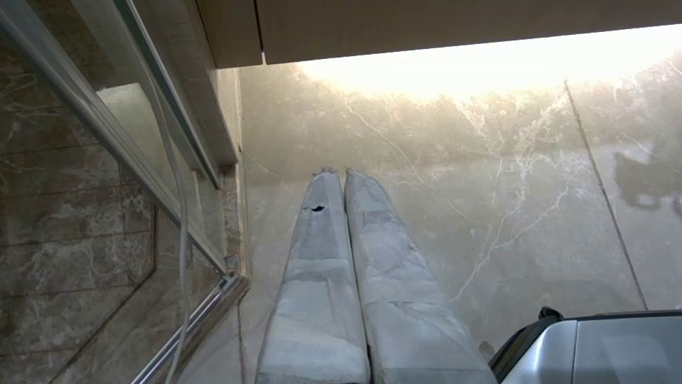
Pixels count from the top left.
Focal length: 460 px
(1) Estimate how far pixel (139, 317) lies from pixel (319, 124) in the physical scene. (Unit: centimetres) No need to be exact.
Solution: approx 42 centimetres
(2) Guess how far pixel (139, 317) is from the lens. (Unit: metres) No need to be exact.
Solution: 0.63 metres from the camera.
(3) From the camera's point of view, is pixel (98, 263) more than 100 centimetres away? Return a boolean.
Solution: false
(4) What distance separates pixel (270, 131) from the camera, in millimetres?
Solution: Depth: 784 millimetres.
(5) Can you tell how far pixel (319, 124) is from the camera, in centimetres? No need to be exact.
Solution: Approximately 79 centimetres.
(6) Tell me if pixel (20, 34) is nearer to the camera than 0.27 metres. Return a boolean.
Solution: true
